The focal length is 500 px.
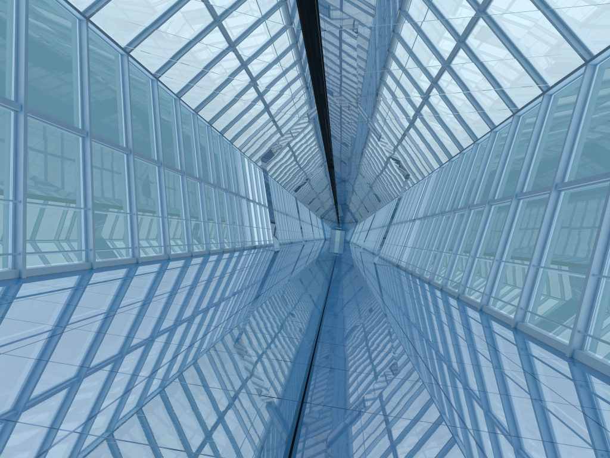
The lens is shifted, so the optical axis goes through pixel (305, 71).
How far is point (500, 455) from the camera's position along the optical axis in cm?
270

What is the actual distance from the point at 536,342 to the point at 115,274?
631 centimetres

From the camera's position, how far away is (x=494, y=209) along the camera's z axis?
24.9 m

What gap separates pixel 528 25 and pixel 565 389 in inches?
175

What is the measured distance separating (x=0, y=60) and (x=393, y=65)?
43.1m

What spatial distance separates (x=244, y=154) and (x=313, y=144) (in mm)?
10461

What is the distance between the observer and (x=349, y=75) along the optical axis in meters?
8.64

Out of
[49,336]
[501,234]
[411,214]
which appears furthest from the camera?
[411,214]

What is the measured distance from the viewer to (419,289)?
494 inches

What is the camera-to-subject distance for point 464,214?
45.8ft

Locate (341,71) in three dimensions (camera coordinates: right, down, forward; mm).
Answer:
(601, 3, 8417)

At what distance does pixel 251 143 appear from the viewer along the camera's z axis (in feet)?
68.2

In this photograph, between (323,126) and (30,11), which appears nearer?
(323,126)

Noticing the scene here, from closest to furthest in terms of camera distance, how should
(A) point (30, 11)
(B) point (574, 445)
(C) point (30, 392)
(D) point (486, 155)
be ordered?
(C) point (30, 392), (B) point (574, 445), (D) point (486, 155), (A) point (30, 11)

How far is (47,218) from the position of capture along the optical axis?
109ft

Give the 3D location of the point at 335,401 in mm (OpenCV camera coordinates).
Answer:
(194, 2122, 3253)

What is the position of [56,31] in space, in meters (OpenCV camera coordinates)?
(-20.87, -3.38, 42.32)

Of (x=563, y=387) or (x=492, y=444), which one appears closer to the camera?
(x=492, y=444)

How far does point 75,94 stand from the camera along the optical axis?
3779cm

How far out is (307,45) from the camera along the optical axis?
765 cm

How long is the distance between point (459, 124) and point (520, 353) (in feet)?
26.7

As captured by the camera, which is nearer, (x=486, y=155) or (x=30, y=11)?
(x=486, y=155)

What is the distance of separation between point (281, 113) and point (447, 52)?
5691 mm
